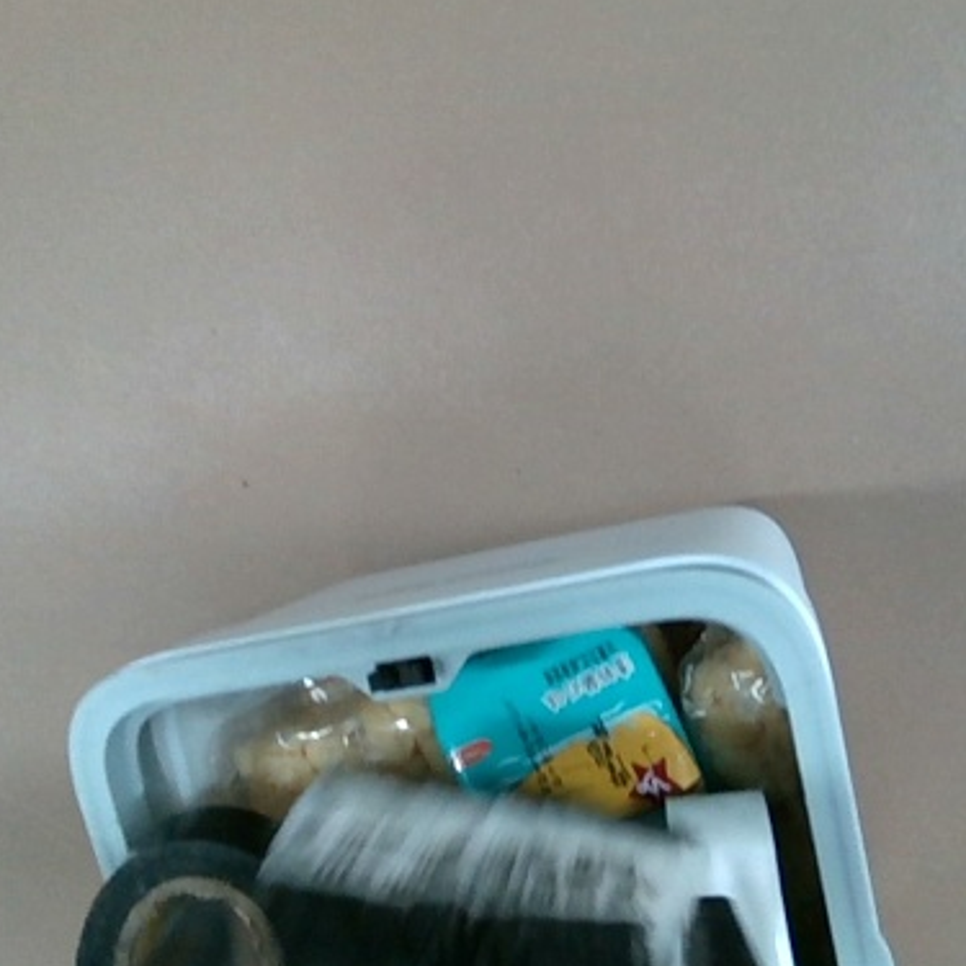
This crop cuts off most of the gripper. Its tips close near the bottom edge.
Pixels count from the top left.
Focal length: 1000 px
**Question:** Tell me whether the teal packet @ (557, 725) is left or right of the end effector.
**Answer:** right

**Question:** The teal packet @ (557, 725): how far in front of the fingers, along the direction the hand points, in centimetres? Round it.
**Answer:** 4

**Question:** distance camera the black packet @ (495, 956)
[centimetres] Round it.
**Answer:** 18

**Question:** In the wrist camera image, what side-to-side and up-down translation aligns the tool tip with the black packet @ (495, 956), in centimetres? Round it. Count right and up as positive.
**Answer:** 1, -1

